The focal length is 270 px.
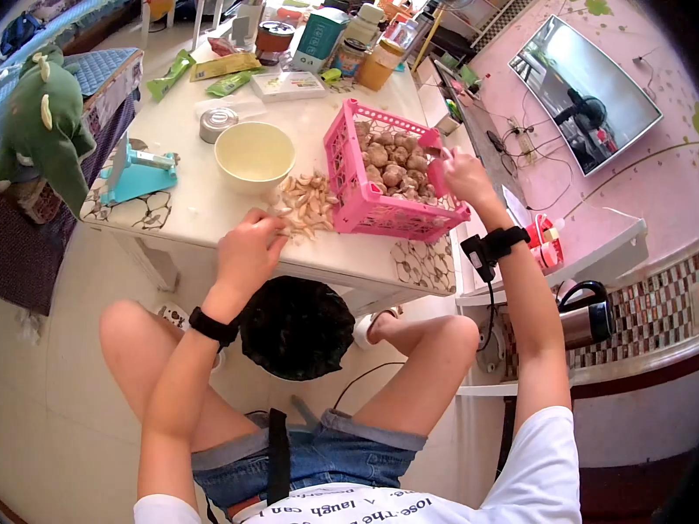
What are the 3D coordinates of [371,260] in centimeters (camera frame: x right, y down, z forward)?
(3.6, -0.2, 44.6)

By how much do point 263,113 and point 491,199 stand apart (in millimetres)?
436

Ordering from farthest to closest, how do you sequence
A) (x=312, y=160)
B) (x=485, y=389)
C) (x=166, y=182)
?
(x=485, y=389) > (x=312, y=160) > (x=166, y=182)

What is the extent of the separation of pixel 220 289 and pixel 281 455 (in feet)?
0.873

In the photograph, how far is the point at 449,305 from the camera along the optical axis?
4.012ft

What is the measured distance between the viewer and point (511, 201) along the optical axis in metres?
1.194

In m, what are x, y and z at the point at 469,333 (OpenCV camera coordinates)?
(0.242, 0.139, 0.486)

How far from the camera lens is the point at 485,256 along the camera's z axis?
344mm

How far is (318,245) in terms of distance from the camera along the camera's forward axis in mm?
412

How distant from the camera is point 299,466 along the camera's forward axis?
0.305 metres

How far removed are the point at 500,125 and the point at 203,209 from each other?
213.2 cm

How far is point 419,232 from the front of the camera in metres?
0.494

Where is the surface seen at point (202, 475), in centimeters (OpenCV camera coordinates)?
(-20.8, 31.4, 25.3)

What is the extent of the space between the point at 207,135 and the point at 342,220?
27.1cm

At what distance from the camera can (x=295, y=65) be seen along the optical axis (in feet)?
1.799

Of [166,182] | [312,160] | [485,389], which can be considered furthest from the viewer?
[485,389]

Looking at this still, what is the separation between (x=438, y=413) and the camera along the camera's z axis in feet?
1.436

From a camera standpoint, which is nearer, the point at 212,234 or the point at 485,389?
the point at 212,234

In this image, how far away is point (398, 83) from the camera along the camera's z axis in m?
0.792

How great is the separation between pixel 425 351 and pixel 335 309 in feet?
0.745

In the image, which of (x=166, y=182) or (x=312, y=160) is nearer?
(x=166, y=182)

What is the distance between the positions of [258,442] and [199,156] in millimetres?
472
